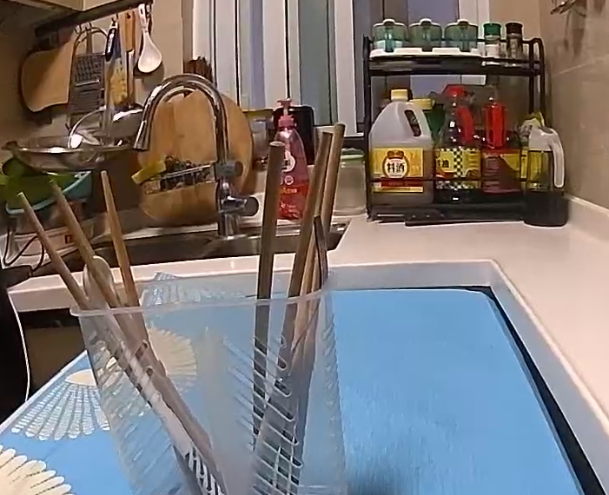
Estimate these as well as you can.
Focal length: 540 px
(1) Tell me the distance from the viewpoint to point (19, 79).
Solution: 1.350 metres
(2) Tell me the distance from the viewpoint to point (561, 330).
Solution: 0.432 metres
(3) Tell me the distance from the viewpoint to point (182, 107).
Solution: 1.207 metres
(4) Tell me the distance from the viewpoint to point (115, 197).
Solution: 1.377 metres
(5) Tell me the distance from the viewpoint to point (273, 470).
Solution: 0.286 metres
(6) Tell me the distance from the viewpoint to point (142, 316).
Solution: 0.280 metres
